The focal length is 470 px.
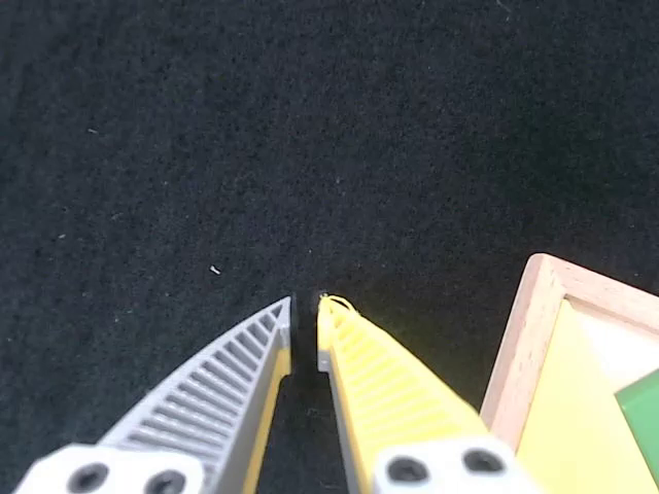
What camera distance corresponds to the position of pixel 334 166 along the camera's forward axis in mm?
146

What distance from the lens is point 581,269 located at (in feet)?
0.462

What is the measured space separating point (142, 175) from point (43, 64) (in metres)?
0.045

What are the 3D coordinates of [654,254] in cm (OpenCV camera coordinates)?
(10.9, 0.5, 15.2)

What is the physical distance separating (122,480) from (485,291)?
0.375ft

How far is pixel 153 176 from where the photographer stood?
0.141m

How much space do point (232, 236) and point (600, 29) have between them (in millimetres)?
141

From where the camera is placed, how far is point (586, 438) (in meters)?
0.137

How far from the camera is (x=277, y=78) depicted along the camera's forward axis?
14.7 cm

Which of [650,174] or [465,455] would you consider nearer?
[465,455]

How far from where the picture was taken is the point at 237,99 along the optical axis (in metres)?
0.145

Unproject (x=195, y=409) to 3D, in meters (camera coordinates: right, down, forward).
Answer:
(-0.023, 0.031, 0.087)

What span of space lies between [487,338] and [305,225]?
2.60 inches

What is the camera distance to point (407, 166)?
0.148m

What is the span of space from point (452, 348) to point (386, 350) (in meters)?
0.043

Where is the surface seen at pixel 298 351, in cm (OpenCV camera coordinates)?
(-0.6, 3.3, 14.0)

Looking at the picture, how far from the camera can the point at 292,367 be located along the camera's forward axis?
0.458 ft

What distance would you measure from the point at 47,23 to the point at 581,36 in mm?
171

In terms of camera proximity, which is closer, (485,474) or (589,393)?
(485,474)

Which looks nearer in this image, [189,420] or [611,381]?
[189,420]

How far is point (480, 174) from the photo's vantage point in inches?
5.90
